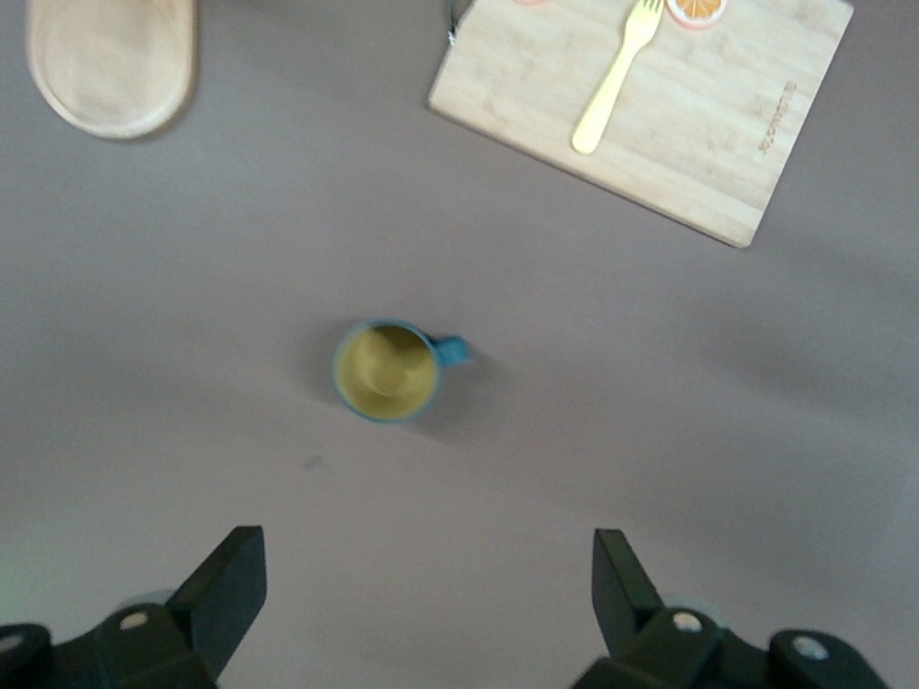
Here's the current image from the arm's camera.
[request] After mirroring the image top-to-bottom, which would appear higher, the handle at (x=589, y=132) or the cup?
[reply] the cup
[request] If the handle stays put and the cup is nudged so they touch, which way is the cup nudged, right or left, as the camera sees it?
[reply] right
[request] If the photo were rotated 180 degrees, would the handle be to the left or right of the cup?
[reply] left
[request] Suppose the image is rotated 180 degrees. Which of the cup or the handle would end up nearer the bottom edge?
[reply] the handle
